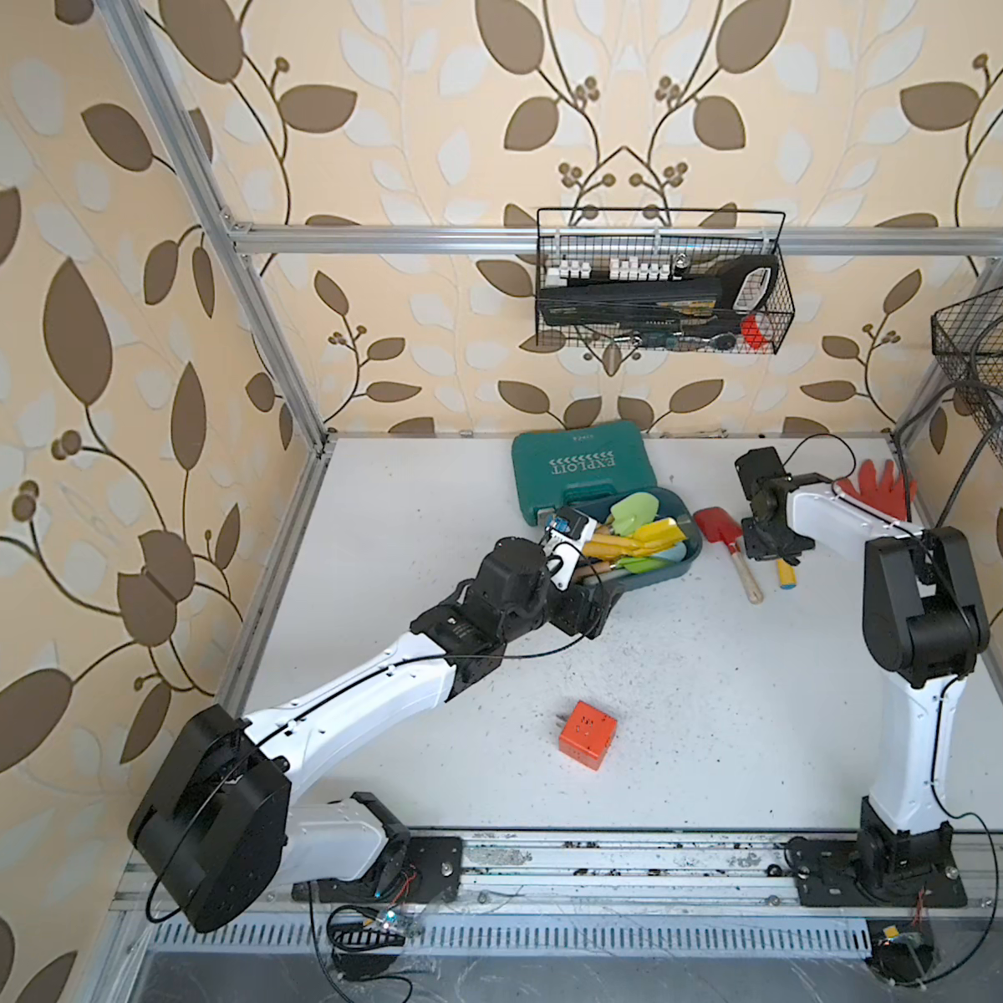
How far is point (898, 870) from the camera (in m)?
0.654
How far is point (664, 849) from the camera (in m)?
0.781
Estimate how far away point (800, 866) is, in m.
0.752
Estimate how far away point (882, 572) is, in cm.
57.1
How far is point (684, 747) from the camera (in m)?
0.855
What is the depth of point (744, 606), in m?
0.997
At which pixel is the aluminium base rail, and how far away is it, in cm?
(640, 872), 76.5 cm
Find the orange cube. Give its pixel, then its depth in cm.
(588, 734), 80.8 cm
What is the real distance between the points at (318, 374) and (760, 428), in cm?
86.9
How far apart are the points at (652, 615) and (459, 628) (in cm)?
44.7
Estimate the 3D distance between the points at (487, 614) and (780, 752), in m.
0.496
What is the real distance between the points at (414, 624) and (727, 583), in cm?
59.1
